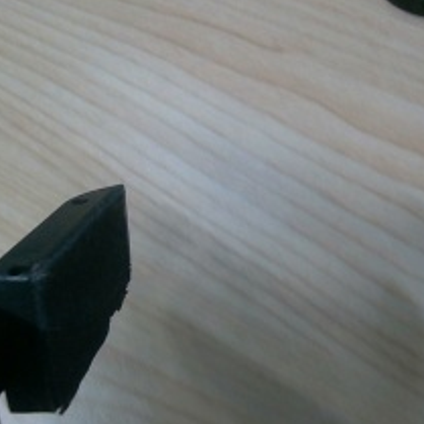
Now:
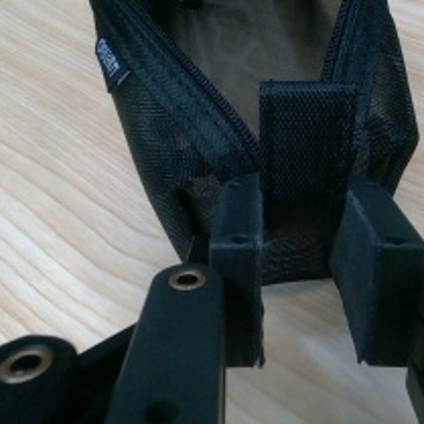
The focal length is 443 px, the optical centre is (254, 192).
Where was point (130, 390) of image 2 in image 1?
on the gripper
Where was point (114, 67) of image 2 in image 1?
out of view
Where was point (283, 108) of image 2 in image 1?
out of view
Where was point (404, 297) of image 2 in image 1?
on the gripper
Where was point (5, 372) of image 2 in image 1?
on the gripper
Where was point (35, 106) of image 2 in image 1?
out of view
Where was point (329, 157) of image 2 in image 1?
out of view
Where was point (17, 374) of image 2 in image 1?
on the gripper
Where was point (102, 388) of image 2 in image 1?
on the gripper
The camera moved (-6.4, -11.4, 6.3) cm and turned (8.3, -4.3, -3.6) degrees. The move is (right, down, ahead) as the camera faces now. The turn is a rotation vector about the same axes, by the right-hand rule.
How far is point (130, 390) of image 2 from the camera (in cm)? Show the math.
In image 1: it moves with the camera, so can't triangulate
Estimated depth ~ 5.0 cm
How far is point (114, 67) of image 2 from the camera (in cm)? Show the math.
In image 1: out of view, so can't triangulate
Estimated depth ~ 9.8 cm
